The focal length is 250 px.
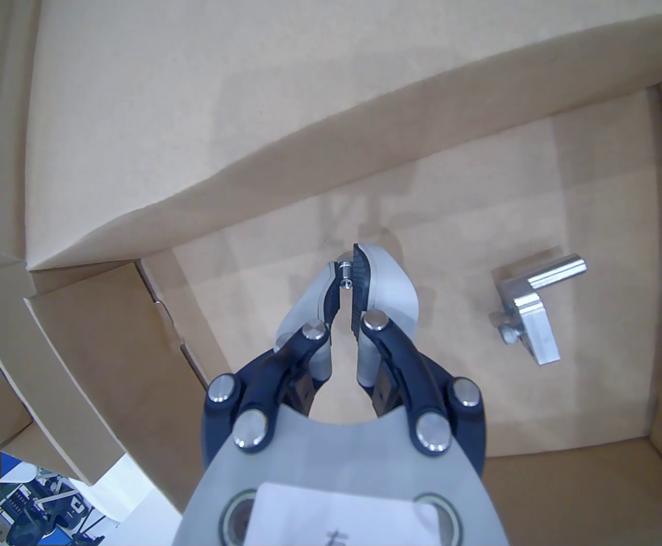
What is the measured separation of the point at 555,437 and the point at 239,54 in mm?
251

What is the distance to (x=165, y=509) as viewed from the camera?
23.2 cm

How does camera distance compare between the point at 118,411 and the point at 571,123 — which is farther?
the point at 118,411

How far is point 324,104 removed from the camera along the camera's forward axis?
0.061 m

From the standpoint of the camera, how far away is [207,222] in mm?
124

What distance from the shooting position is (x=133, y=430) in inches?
5.50

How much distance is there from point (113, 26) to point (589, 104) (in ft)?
0.660

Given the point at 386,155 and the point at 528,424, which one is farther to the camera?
the point at 528,424

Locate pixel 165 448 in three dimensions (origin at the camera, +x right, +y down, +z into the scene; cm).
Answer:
(-11.8, 12.6, 15.4)

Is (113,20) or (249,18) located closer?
(249,18)

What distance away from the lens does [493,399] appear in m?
0.147

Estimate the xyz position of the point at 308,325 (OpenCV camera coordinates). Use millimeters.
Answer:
(-10, 23, 87)

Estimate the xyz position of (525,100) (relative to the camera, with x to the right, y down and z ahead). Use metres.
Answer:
(0.061, -0.053, 0.078)

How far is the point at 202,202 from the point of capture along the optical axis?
0.094m

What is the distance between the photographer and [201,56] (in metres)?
0.073

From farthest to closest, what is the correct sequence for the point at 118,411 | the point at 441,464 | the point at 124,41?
1. the point at 118,411
2. the point at 124,41
3. the point at 441,464

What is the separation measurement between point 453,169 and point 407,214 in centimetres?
2.9

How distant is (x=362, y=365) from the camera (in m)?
0.090

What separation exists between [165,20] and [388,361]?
5.48 inches

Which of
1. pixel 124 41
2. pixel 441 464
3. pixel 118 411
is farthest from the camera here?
pixel 118 411

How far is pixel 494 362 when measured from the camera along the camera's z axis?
14.0 cm

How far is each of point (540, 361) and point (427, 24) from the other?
0.137 meters
